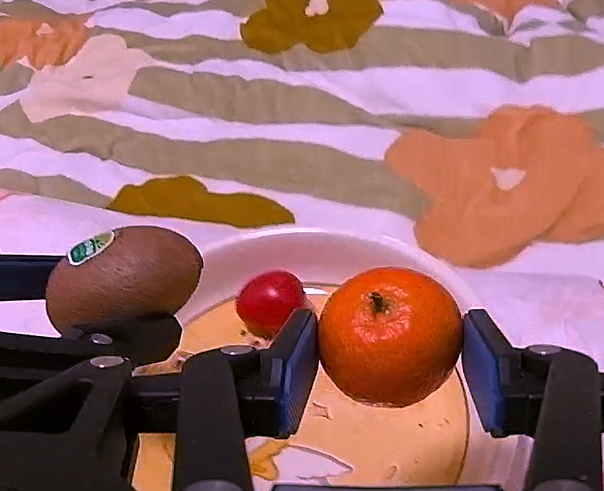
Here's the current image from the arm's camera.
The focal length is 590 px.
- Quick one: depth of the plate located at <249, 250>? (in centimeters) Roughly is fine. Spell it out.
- Thirty-one centimetres
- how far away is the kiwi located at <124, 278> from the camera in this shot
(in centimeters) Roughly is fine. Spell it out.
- Twenty-one centimetres
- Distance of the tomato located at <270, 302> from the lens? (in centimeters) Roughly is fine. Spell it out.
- Twenty-nine centimetres
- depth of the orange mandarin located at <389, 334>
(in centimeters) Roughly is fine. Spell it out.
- Thirteen centimetres
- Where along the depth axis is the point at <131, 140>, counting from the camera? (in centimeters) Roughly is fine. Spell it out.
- Eighty-two centimetres
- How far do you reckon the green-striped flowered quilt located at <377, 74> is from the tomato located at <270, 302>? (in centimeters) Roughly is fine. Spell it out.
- Fifty-five centimetres
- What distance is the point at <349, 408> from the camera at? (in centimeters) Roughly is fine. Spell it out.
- Twenty-six centimetres
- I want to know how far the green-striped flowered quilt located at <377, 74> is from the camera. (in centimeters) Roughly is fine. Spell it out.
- Seventy-seven centimetres
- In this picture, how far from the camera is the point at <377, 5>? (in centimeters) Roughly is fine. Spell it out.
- Eighty-three centimetres
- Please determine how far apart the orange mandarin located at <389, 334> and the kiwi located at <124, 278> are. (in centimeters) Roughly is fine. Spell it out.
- Twelve centimetres
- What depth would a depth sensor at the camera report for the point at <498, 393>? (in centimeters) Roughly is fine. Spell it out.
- Ten centimetres
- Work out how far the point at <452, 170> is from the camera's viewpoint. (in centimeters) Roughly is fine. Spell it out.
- Sixty-four centimetres
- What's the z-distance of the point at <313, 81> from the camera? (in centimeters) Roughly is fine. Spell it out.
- Eighty centimetres
